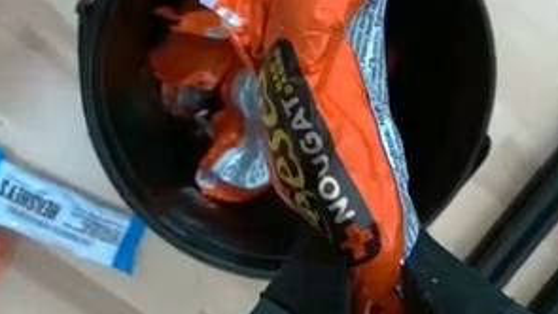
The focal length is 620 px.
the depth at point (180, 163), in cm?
Looks like 27.6 cm.
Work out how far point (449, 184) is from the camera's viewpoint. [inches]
Looks like 9.2 in.
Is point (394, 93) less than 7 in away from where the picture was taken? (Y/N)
N
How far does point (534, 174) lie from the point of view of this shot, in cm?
Approximately 35.8 cm.
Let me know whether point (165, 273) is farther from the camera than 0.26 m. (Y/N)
Y
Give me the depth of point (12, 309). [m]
It's about 0.339 m away.
